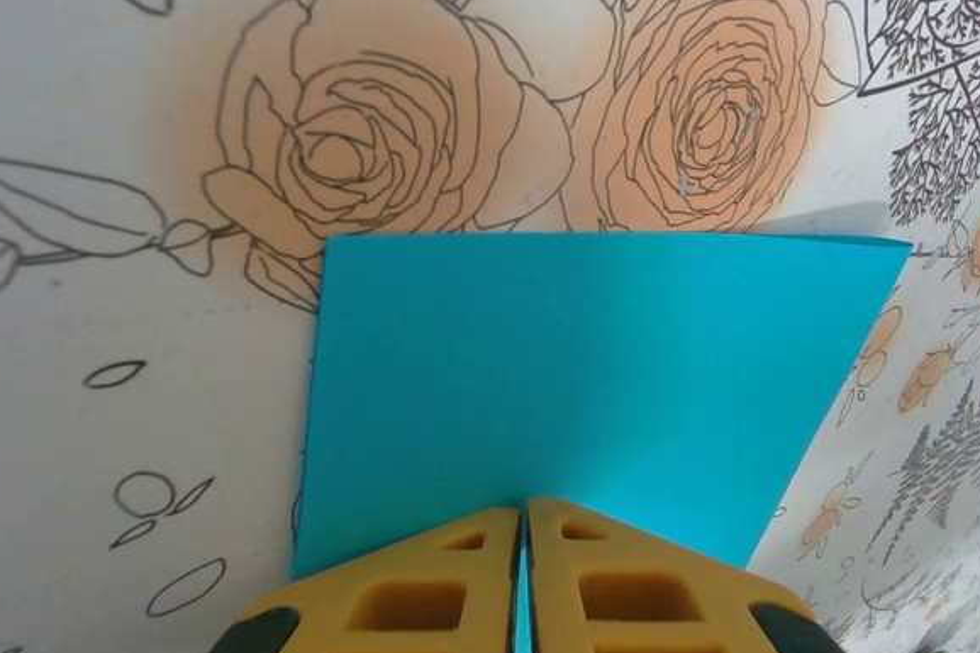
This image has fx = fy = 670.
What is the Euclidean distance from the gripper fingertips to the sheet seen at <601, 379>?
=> Around 26 millimeters.
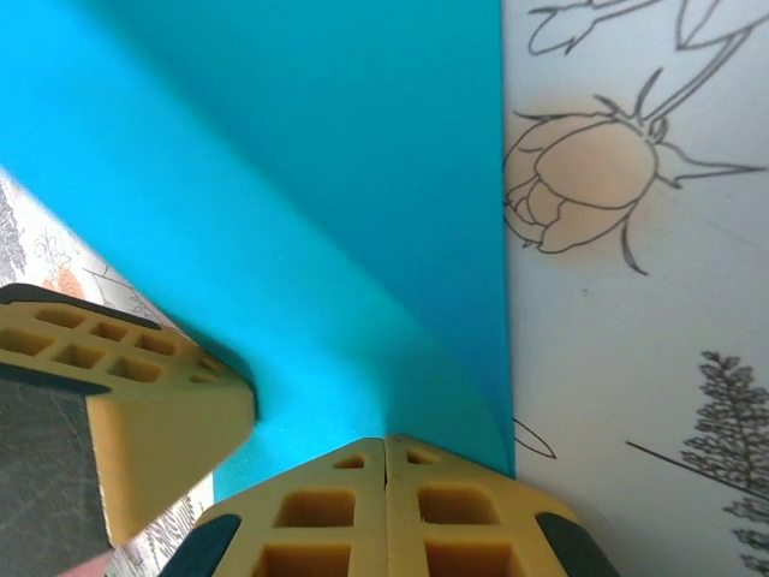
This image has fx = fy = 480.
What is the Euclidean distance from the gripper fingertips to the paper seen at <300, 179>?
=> Around 57 millimeters.
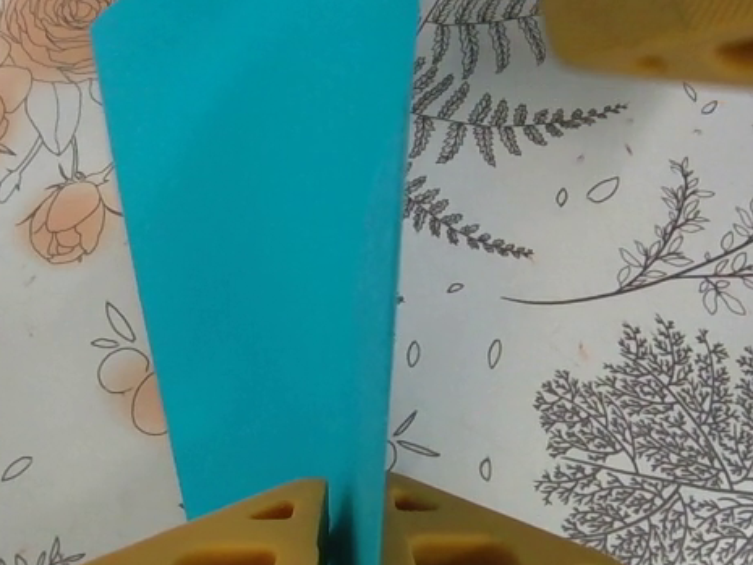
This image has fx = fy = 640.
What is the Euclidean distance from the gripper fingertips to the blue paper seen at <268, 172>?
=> Around 61 millimeters.
